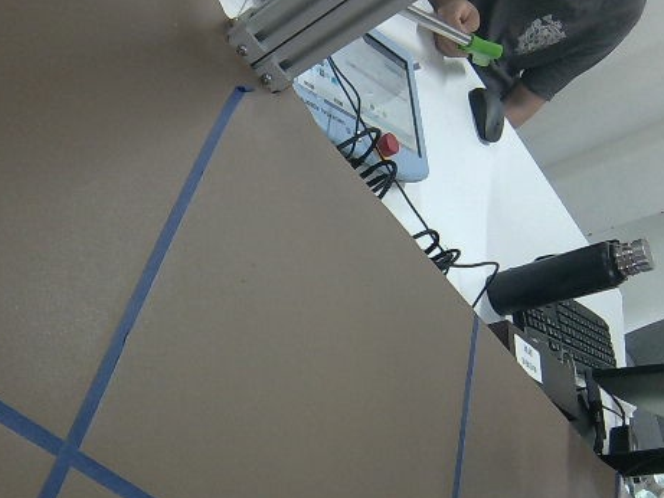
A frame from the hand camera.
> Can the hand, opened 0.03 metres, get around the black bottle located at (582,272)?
No.
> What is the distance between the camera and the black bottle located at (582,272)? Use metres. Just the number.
0.97
